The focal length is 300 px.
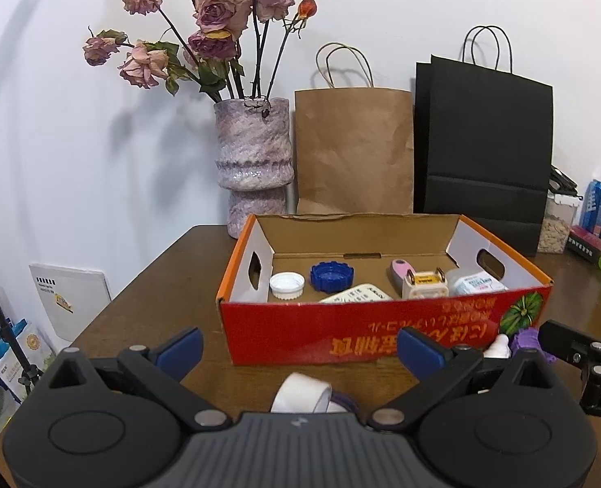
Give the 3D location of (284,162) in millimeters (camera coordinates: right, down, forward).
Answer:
(-27, -134, 488)

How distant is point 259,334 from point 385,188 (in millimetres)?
357

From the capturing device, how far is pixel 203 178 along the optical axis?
613 mm

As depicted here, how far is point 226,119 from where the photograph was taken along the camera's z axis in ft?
1.449

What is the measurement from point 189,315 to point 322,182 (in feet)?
1.062

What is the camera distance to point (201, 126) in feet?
1.875

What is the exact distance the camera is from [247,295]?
290 millimetres

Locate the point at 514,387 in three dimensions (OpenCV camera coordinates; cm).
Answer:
(5.7, 3.8, 6.0)

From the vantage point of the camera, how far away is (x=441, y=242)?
46.1cm

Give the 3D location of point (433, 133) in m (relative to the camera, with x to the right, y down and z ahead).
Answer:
(0.209, -0.176, 0.426)

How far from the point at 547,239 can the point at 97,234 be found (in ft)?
3.535

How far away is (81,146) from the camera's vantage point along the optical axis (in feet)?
1.995

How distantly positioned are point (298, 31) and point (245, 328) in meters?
0.533

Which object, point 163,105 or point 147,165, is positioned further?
point 147,165

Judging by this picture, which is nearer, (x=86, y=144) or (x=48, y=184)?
(x=86, y=144)

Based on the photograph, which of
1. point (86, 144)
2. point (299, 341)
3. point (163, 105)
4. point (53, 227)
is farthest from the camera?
point (53, 227)

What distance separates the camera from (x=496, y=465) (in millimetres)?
36

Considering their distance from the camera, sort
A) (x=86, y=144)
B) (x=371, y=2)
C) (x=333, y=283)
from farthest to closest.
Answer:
1. (x=86, y=144)
2. (x=371, y=2)
3. (x=333, y=283)

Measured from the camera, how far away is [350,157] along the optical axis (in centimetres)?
49.9

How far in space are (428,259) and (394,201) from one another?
11.6 cm

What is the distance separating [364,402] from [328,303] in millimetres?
88

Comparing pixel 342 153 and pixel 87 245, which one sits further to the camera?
pixel 87 245

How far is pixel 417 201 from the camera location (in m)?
0.495
